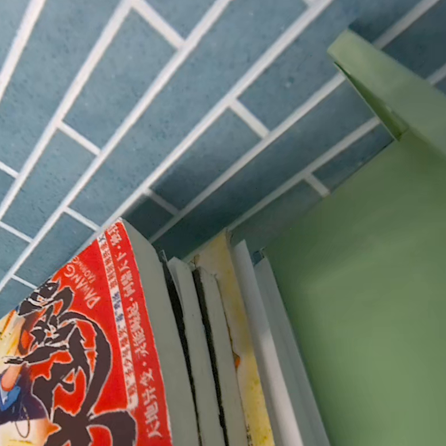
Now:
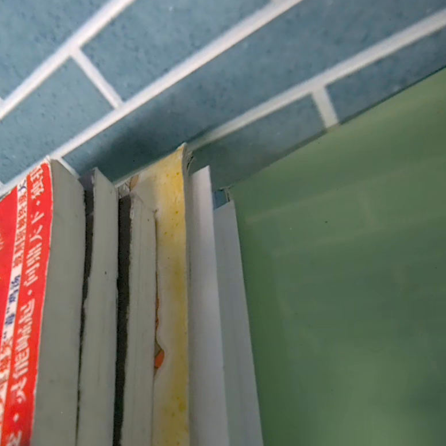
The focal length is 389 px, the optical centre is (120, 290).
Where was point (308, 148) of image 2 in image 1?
[314, 211]
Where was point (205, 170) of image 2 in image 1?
[242, 243]
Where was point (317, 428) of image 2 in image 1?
[347, 386]
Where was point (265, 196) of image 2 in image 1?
[288, 250]
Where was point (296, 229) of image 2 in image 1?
[313, 267]
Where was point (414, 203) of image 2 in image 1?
[380, 236]
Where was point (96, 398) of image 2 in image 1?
[205, 383]
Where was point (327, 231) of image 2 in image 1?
[332, 264]
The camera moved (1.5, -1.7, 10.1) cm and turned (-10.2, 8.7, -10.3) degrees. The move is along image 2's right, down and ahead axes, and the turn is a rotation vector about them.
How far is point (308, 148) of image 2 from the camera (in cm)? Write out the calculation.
Match in image 1: (314, 211)
Lens distortion: small, but non-square pixels can throw off triangulation
Depth ≈ 19.7 cm
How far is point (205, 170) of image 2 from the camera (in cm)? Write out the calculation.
Match in image 1: (242, 243)
Lens distortion: small, but non-square pixels can throw off triangulation
Depth ≈ 18.0 cm
